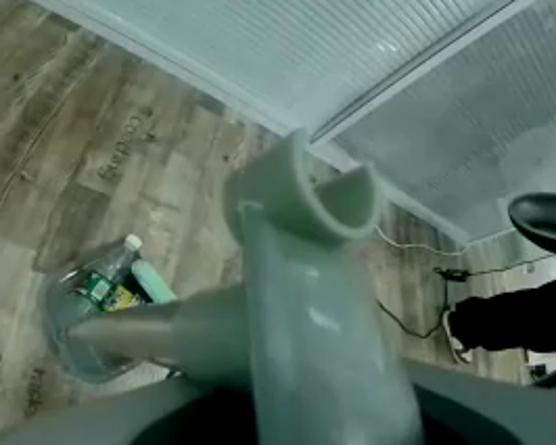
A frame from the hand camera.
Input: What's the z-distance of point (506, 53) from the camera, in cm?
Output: It's about 72.7 centimetres away.
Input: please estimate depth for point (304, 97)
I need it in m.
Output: Looks like 0.985 metres.
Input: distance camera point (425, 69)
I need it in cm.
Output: That's 78.9 centimetres.
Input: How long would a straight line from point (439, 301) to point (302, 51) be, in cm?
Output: Just about 125.5 centimetres.
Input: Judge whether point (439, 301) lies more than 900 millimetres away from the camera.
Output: yep
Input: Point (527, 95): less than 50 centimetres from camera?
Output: nope
